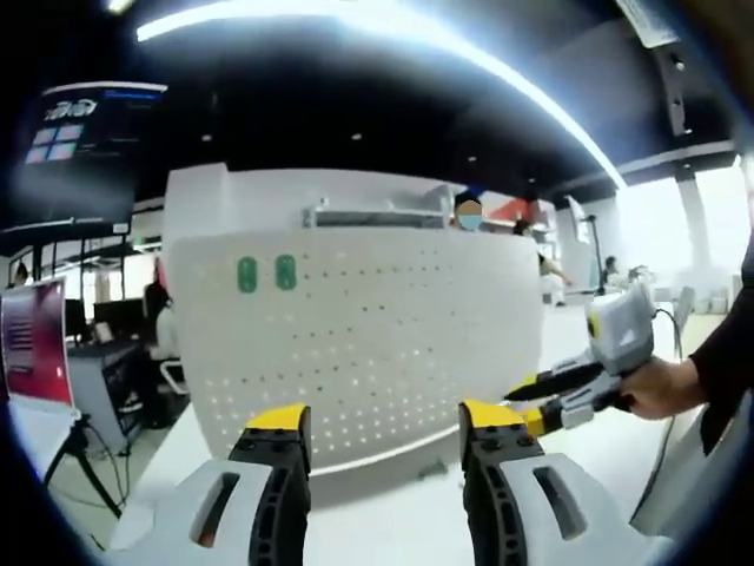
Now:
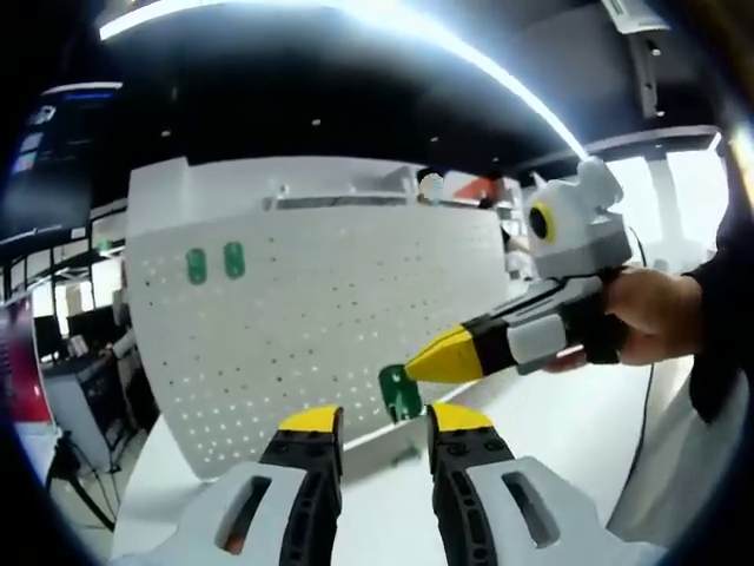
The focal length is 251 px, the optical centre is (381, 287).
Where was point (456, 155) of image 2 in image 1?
[493, 175]
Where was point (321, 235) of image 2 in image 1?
[369, 255]
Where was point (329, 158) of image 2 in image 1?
[368, 174]
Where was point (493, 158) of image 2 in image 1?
[529, 179]
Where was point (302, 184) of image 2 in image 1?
[341, 197]
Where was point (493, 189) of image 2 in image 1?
[528, 210]
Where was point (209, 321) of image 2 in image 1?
[256, 328]
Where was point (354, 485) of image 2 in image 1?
[379, 494]
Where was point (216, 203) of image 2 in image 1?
[254, 211]
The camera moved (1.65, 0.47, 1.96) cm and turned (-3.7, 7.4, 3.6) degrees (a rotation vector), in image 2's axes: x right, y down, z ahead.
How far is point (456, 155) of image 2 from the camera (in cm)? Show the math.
Match in image 1: (493, 175)
Lens distortion: too large to triangulate
Depth by eye ≈ 332.5 cm
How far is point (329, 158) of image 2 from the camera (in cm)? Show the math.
Match in image 1: (368, 174)
Lens distortion: too large to triangulate
Depth by eye ≈ 279.1 cm
